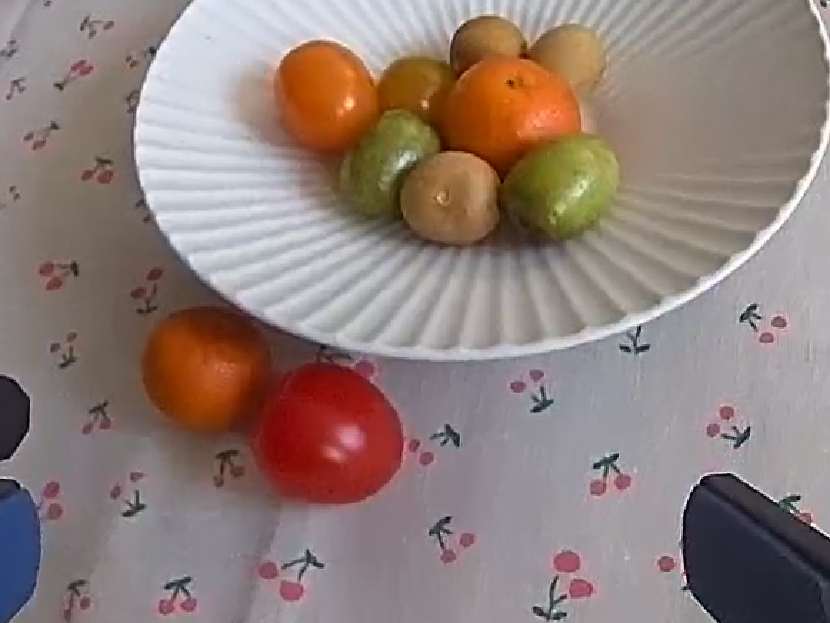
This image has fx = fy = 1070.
> closest to cam between the red tomato at (326, 442) and the white ribbed plate at (715, 100)?
the red tomato
> How wide is the red tomato at (326, 442), so I know how far to open the claw?
3.8cm
